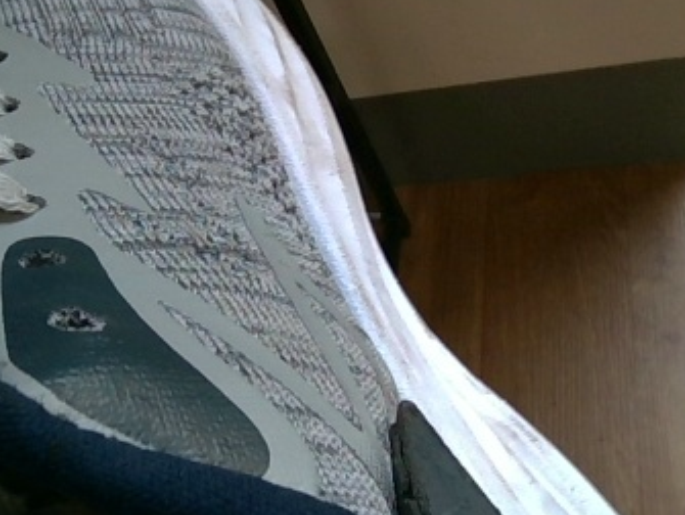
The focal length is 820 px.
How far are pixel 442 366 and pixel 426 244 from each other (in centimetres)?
59.0

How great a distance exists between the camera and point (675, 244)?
65.1cm

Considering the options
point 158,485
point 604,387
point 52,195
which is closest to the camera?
point 158,485

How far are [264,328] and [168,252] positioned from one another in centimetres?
1.7

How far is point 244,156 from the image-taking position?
0.124m

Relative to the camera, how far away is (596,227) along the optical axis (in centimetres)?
68.0

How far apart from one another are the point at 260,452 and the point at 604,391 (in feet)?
1.893

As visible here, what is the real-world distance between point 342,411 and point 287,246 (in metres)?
0.033

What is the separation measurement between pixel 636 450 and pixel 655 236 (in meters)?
0.177

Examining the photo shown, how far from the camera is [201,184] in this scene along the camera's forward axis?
114 millimetres

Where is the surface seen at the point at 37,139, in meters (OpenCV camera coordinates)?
(-0.043, -0.017, 0.114)

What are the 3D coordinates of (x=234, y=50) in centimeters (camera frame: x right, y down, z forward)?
(-1.9, -3.7, 14.4)

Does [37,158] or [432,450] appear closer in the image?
[432,450]

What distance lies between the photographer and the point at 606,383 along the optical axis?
612 millimetres

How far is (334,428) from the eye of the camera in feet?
0.269

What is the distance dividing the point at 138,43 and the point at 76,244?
52 mm

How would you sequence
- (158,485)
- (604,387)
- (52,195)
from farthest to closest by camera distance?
(604,387), (52,195), (158,485)

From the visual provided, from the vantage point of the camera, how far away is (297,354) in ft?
0.297

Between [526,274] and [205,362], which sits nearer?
[205,362]

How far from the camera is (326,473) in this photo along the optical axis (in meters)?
0.077

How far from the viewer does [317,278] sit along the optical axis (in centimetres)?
10.9

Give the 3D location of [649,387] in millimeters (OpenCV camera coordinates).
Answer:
(223, 95, 603)

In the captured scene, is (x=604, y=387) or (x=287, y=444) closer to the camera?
(x=287, y=444)
